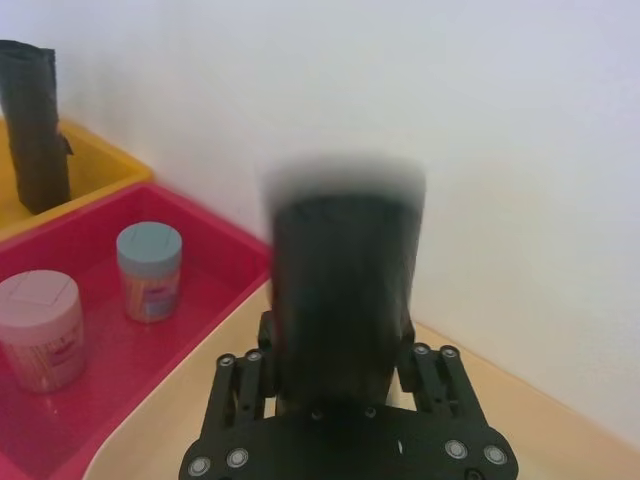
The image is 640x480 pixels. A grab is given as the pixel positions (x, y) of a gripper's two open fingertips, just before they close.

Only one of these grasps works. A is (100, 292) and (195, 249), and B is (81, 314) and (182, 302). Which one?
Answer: A

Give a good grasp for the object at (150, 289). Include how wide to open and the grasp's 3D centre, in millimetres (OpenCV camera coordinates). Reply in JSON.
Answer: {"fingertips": [[104, 270], [193, 264]], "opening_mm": 71, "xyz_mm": [-146, 24, 334]}

